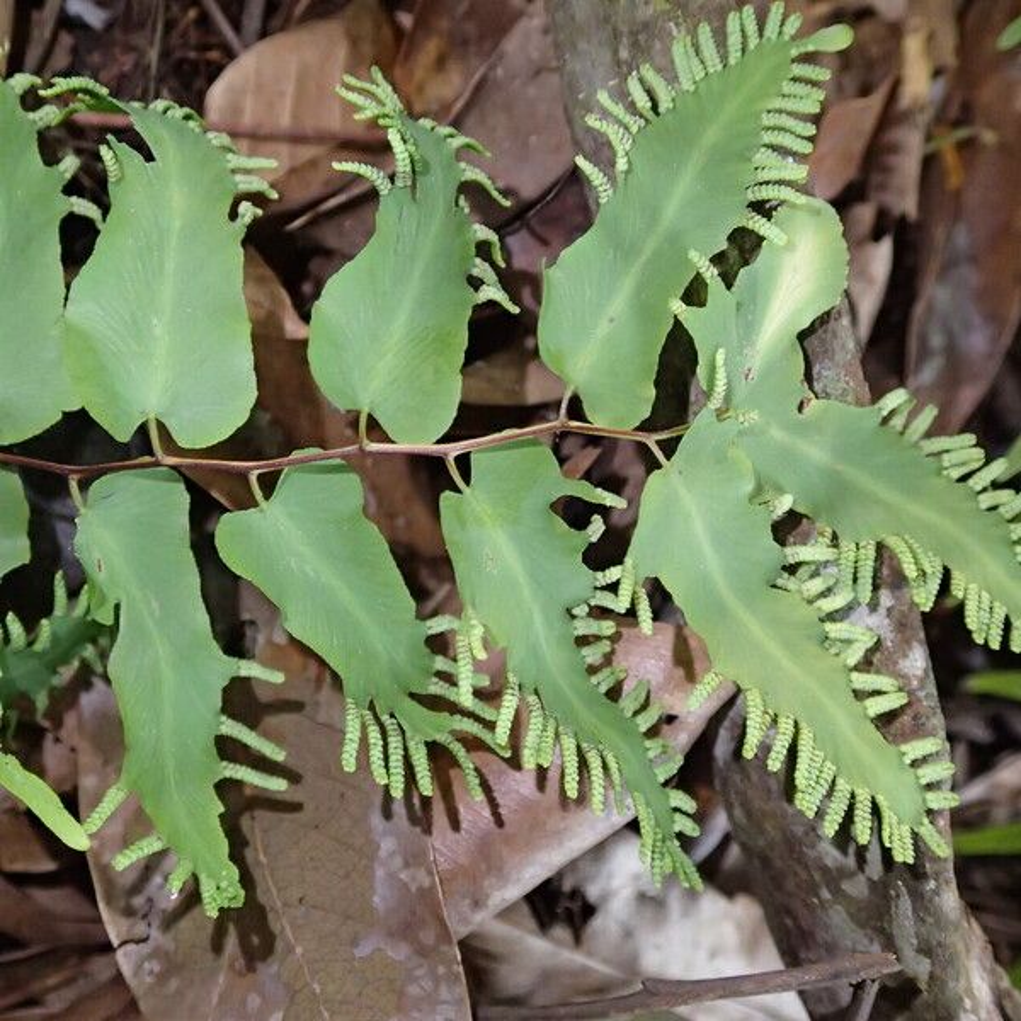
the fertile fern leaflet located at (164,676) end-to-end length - 35 mm
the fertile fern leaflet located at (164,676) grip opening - 13 mm
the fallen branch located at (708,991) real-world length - 37 mm
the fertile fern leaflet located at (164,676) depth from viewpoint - 136 mm
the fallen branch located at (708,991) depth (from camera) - 155 mm
